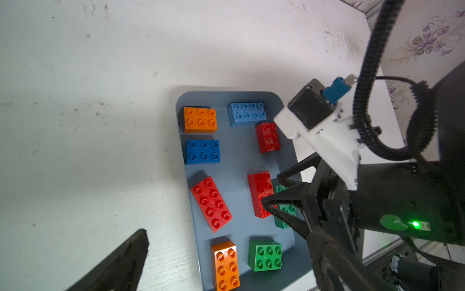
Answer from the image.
(1) What's the camera's distance to the red square lego brick at (205, 192)?
A) 1348 millimeters
B) 744 millimeters
C) 411 millimeters
D) 227 millimeters
Solution: D) 227 millimeters
(2) Need the red square lego brick at (205, 192)'s length.
A) 64 millimeters
B) 90 millimeters
Solution: A) 64 millimeters
(3) I need the width of the red square lego brick at (205, 192).
A) 64 millimeters
B) 31 millimeters
Solution: B) 31 millimeters
